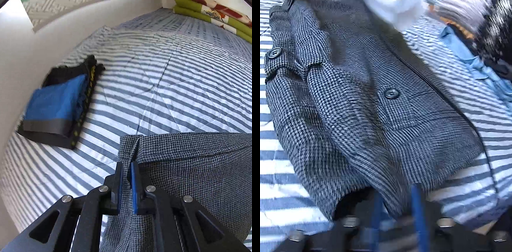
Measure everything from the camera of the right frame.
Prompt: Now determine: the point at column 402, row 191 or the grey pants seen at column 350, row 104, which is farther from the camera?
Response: The grey pants seen at column 350, row 104

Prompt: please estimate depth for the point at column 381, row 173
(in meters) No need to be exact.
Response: 0.12 meters

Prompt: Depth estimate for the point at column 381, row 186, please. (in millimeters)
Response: 113 millimeters

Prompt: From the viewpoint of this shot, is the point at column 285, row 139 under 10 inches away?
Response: Yep

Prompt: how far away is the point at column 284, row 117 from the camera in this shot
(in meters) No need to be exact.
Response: 0.13 meters

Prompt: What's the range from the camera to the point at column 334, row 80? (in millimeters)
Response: 153 millimeters

